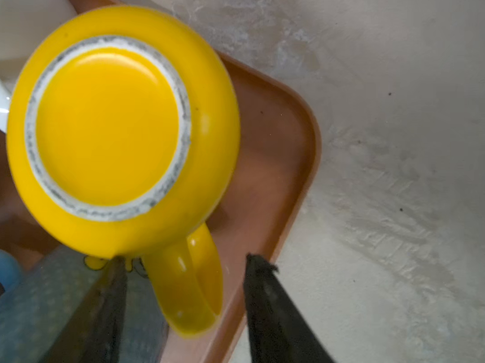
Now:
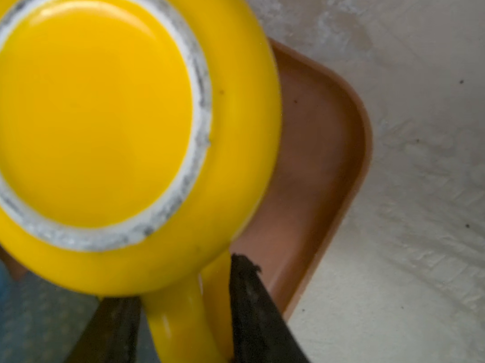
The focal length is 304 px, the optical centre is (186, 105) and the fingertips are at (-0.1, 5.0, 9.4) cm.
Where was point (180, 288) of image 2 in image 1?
[173, 245]
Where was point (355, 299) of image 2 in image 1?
[316, 276]
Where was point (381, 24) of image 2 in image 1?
[326, 50]
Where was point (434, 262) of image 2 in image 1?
[377, 241]
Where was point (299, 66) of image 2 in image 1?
[263, 84]
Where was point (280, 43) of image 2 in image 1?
[248, 65]
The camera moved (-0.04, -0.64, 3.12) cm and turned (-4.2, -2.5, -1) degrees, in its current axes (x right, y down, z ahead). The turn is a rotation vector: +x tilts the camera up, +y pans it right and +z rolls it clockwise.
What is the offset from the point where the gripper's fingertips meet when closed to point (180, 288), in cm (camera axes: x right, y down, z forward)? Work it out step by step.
In image 1: (173, 245)
Lens distortion: small
Without the rotation = (173, 245) rotated by (4.2, 2.5, 1) degrees = (184, 219)
Shift in y = 219 − 288 = -69 px
Pixels from centre = 219 − 105 = 114 px
Depth = (focal length × move down − pixels from centre × move ahead) ÷ shift = (304 × (-0.64) − 114 × 3.12) ÷ (-69) = (-194.56 − 355.68) ÷ (-69) = -550.24 ÷ (-69) = 8.0 cm
Right of the camera ≈ -0.2 cm
Down from the camera ≈ 4.5 cm
From the fingertips = (right, down, depth) − fingertips = (-0.2, 4.5, 8.0) − (-0.1, 5.0, 9.4) = (-0.1, -0.5, -1.4) cm
Between the fingers? maybe
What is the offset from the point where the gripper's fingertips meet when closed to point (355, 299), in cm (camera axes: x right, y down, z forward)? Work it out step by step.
In image 1: (316, 276)
Lens distortion: small
Without the rotation = (316, 276) rotated by (4.2, 2.5, 1) degrees = (324, 253)
Shift in y = 253 − 299 = -46 px
Pixels from centre = 253 − 105 = 148 px
Depth = (focal length × move down − pixels from centre × move ahead) ÷ shift = (304 × (-0.64) − 148 × 3.12) ÷ (-46) = (-194.56 − 461.76) ÷ (-46) = -656.32 ÷ (-46) = 14.3 cm
Right of the camera ≈ 8.0 cm
Down from the camera ≈ 8.6 cm
From the fingertips = (right, down, depth) − fingertips = (8.0, 8.6, 14.3) − (-0.1, 5.0, 9.4) = (8.1, 3.6, 4.9) cm
Between the fingers? no
